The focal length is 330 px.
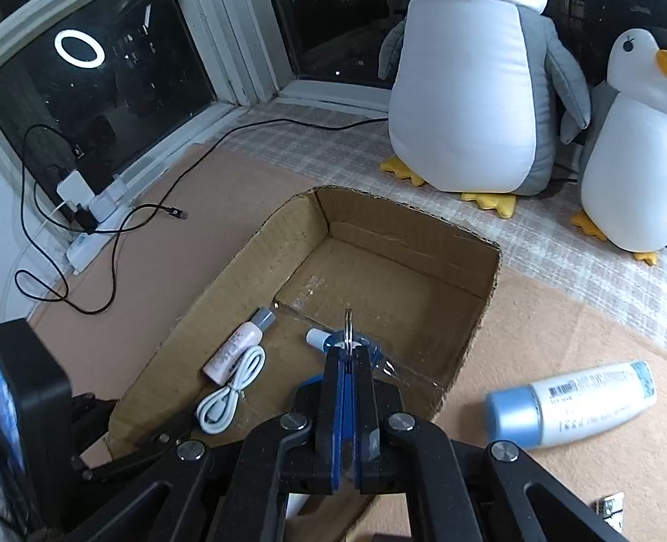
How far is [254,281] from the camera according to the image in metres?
0.26

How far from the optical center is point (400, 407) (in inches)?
3.36

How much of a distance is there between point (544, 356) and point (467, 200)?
0.565 feet

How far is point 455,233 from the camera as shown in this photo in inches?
8.32

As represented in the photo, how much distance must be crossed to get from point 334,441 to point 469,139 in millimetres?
258

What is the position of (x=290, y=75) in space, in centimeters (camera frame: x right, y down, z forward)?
(-8.2, -36.2, 53.4)

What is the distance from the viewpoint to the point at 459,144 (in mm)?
254

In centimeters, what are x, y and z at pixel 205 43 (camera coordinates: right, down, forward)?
(-23.1, -40.3, 45.1)

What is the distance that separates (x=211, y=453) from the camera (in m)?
0.07

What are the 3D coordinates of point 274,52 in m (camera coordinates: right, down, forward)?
(-0.108, -0.387, 0.486)

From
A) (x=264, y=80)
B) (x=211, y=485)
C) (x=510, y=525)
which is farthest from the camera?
(x=264, y=80)

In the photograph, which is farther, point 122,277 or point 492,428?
point 122,277

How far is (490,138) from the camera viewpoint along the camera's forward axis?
238mm

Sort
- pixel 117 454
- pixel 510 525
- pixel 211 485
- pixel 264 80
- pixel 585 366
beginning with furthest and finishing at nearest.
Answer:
pixel 264 80, pixel 585 366, pixel 117 454, pixel 211 485, pixel 510 525

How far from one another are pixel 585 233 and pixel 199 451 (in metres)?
0.34

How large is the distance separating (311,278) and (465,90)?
0.21 metres

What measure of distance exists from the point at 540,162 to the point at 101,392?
0.48 metres

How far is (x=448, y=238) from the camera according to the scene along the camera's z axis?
21.9cm

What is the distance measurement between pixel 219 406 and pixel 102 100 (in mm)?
505

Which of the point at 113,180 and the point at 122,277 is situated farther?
the point at 113,180

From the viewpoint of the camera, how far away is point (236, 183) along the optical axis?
0.41 metres

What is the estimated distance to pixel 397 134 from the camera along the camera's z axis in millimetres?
314

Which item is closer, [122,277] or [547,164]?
[547,164]
